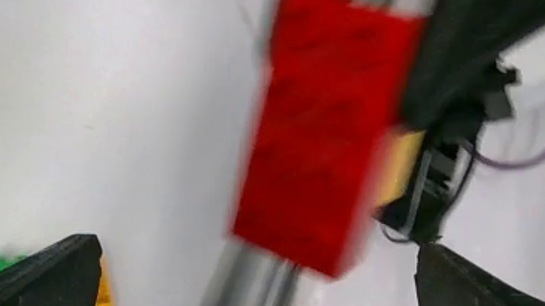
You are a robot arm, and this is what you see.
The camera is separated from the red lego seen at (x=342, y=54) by 5.1 inches.
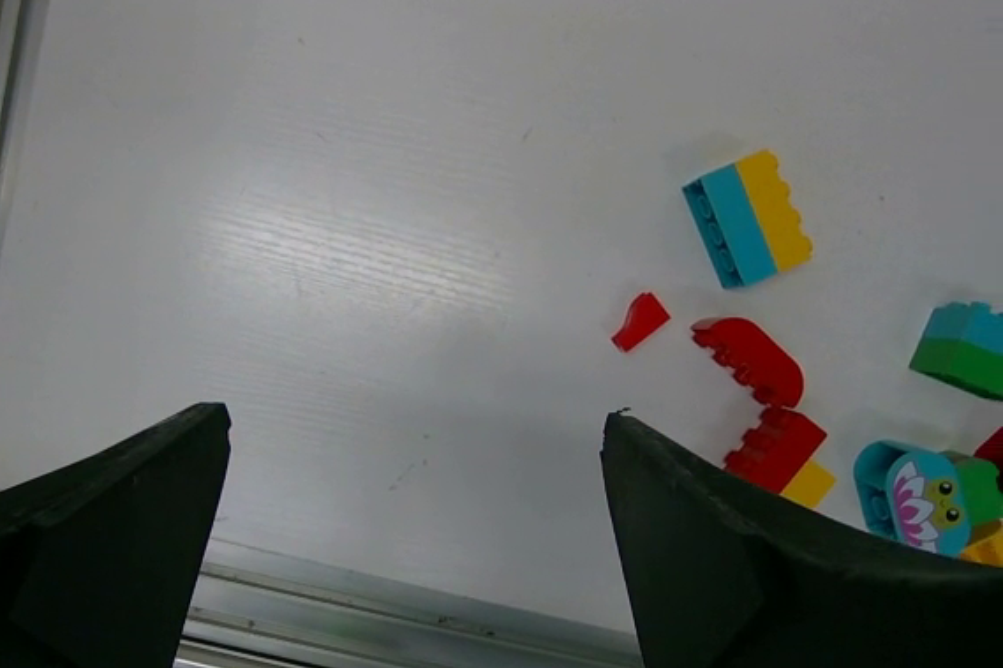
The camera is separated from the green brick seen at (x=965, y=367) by 14.3 inches.
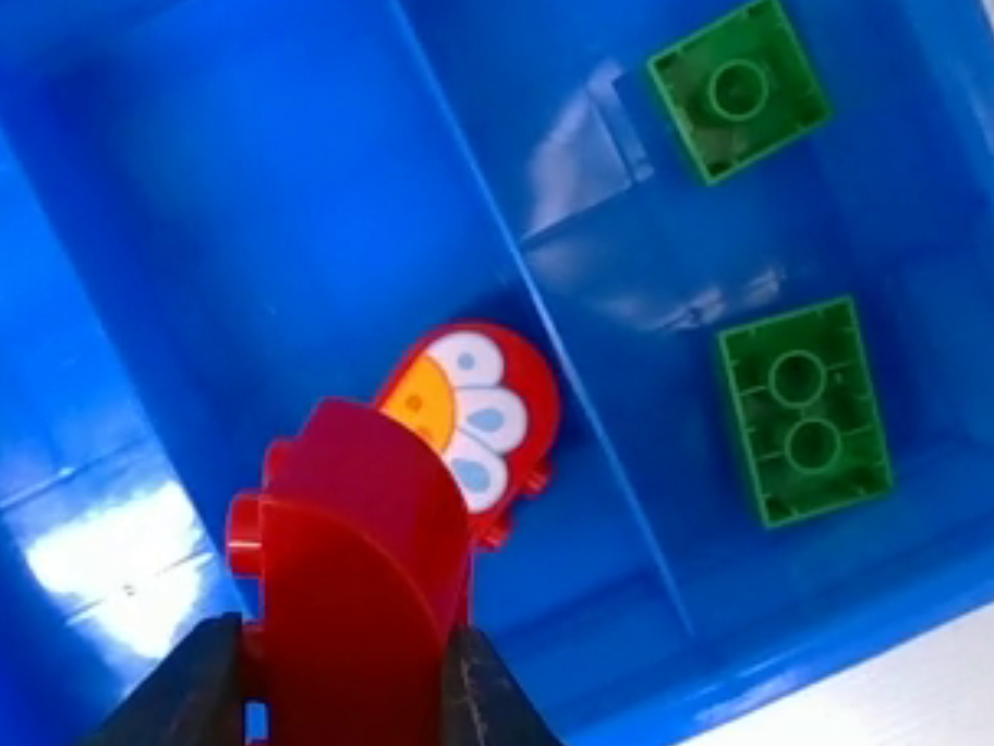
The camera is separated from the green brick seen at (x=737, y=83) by 11.5 inches.
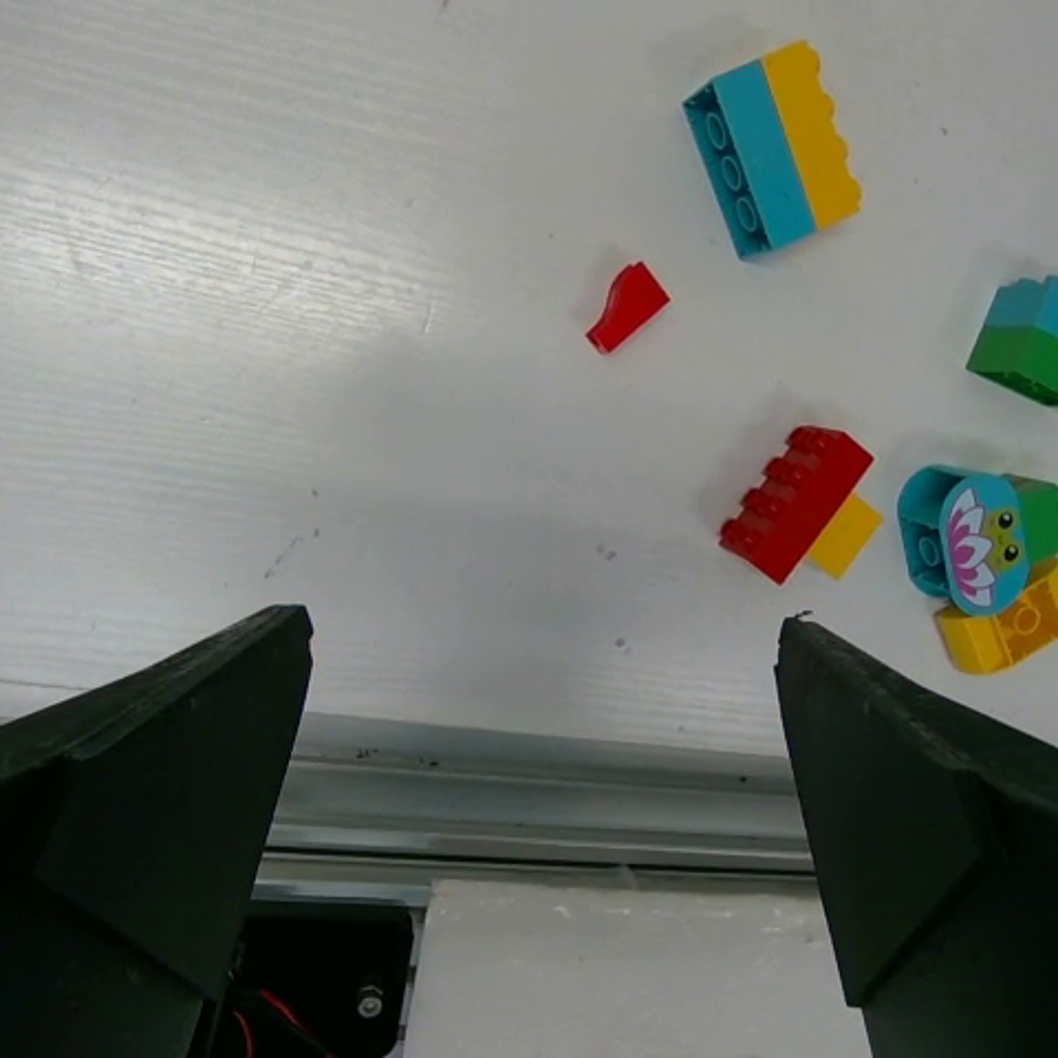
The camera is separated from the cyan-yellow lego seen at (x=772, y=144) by 12.2 inches.
